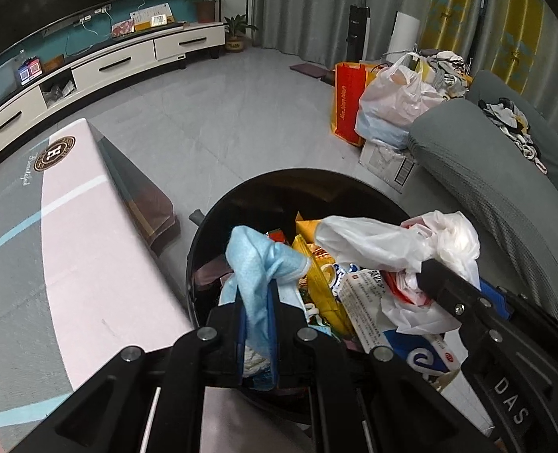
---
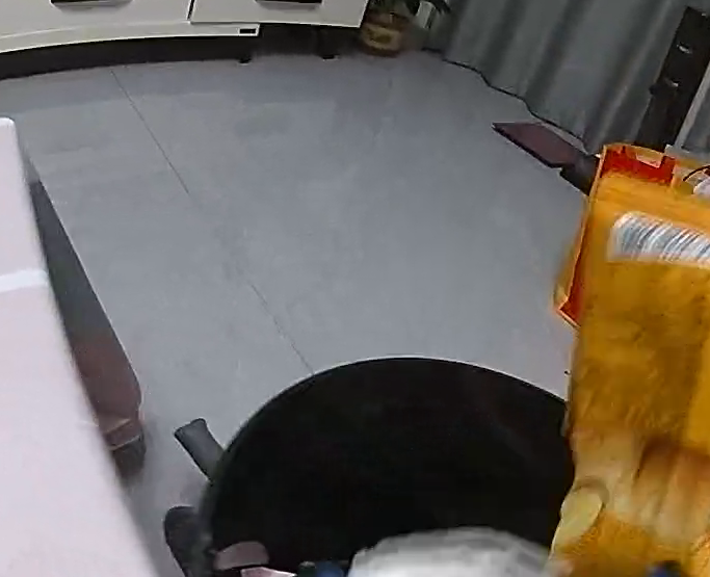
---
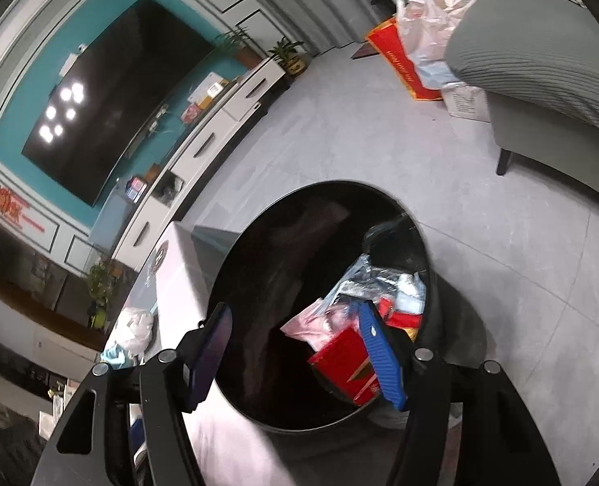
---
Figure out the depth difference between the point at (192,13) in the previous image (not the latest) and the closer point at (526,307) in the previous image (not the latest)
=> Roughly 0.568 m.
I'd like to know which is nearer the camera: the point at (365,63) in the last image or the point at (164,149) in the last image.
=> The point at (365,63) in the last image.
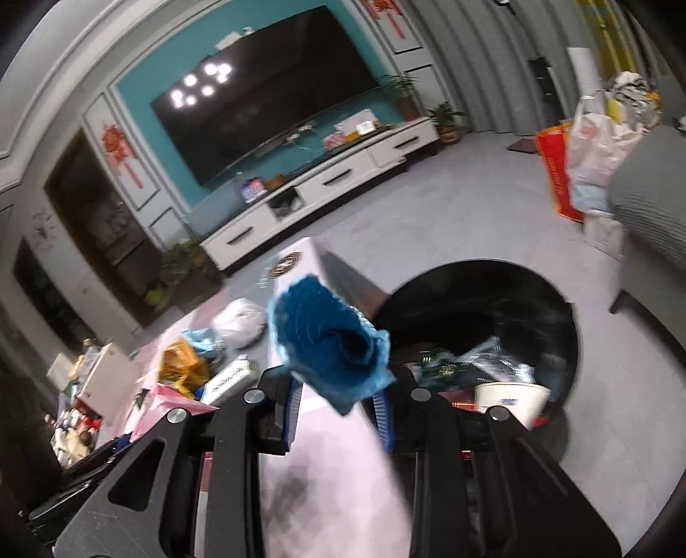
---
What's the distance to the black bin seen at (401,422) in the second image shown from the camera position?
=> Roughly 0.295 m.
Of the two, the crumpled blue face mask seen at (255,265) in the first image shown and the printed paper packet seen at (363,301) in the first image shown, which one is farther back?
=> The printed paper packet.
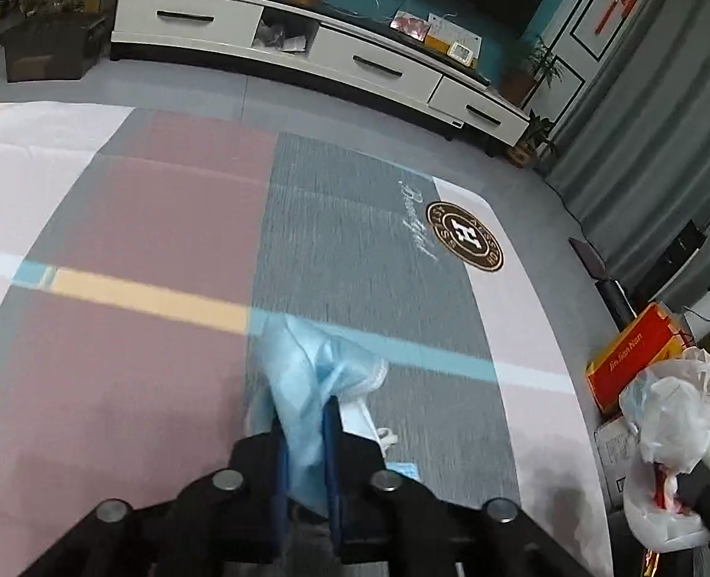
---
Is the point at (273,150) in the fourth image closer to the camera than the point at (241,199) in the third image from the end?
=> No.
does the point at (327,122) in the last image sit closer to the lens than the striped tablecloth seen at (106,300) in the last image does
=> No.
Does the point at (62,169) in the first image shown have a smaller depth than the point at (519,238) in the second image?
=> Yes.
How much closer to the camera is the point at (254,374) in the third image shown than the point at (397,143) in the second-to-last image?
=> 1.547 m.
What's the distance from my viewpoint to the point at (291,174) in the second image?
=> Roughly 1.368 m.
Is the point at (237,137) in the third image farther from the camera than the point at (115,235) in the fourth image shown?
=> No.
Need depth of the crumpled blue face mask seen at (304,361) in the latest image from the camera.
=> Roughly 0.100 m.
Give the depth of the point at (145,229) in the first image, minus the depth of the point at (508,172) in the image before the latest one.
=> -0.698 m.
